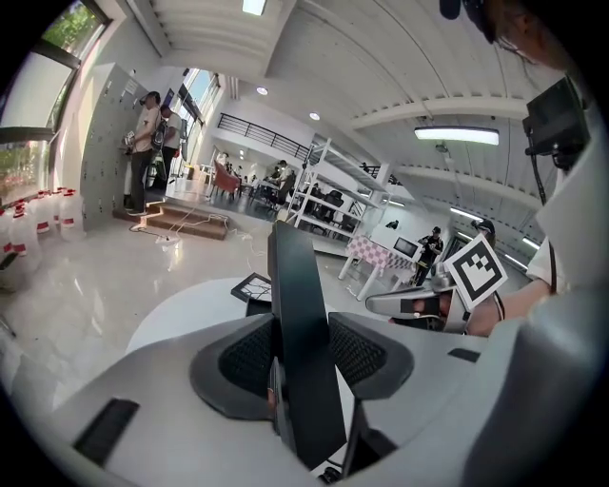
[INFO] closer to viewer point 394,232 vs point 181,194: point 394,232
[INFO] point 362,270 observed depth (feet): 10
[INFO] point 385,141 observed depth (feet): 8
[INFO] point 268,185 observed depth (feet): 12
